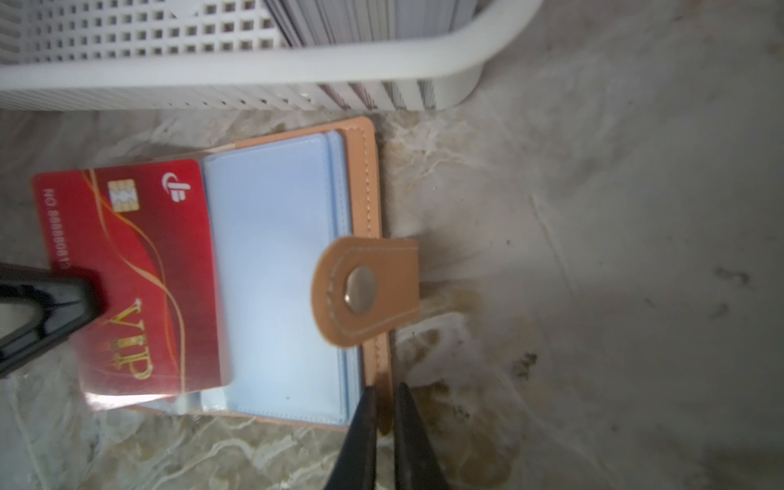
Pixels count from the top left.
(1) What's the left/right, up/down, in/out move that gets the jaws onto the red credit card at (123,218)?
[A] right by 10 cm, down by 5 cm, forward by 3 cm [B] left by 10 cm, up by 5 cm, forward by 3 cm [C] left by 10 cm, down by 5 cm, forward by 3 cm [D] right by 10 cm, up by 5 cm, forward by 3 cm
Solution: B
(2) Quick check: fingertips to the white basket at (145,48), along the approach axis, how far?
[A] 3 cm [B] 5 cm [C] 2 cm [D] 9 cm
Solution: D
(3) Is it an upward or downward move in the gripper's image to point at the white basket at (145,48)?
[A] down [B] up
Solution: B
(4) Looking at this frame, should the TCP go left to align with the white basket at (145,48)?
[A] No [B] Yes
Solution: B
